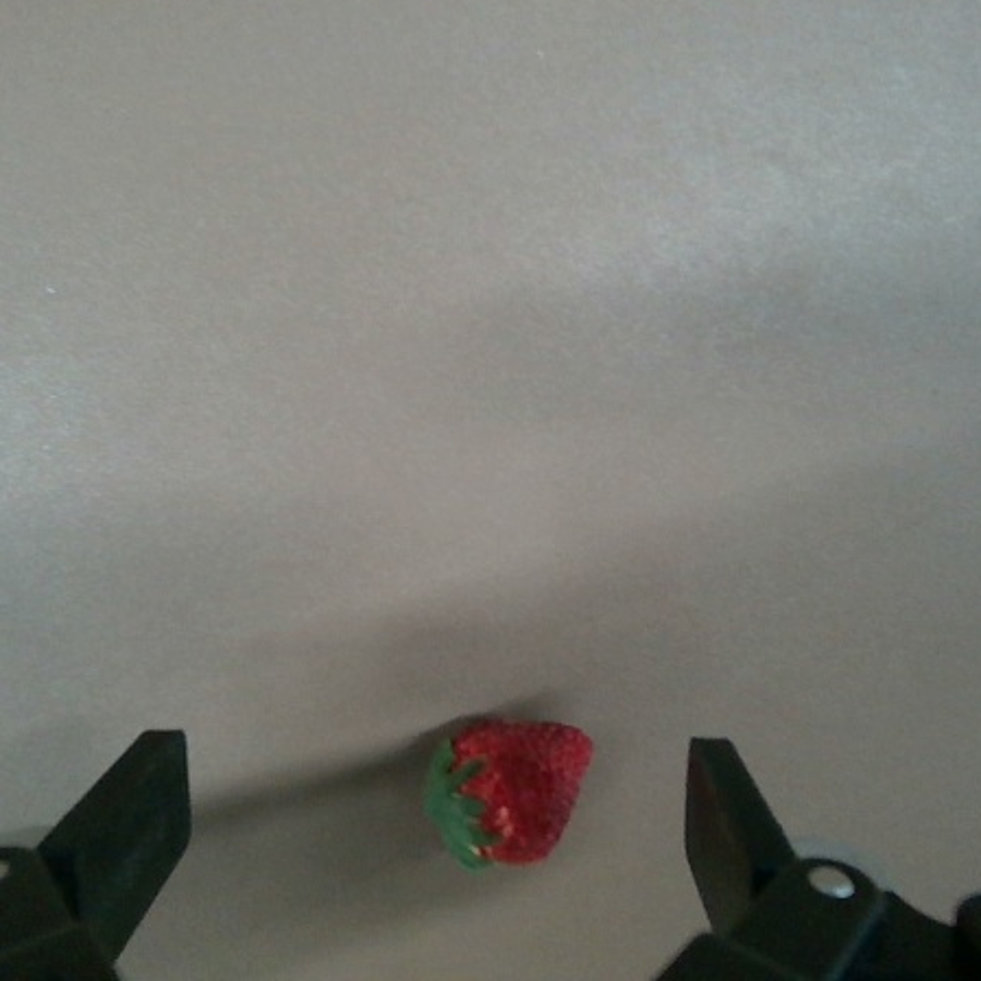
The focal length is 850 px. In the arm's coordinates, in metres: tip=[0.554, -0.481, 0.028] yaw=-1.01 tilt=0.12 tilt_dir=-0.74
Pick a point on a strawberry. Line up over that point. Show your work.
Strawberry: pixel (514, 792)
Where the gripper would land: (432, 729)
Error right in the image ≈ 0.016 m
Error up in the image ≈ -0.007 m
Image right, in the arm's axes = (cos(yaw), sin(yaw)) = (cos(-1.01), sin(-1.01)) = (0.532, -0.847)
Image up, in the arm's axes = (-sin(yaw), cos(yaw)) = (0.847, 0.532)
Move = error right × image right + error up × image up = 0.016 × (0.532, -0.847) + (-0.007) × (0.847, 0.532) = (0.003, -0.017) m
Goal = tip + move = (0.554, -0.481) + (0.003, -0.017) = (0.557, -0.498) m
Length of the move = √(0.003² + (-0.017)²) = 0.017 m
Lined up already (within 0.02 m)? 0.017 < 0.02, so yes
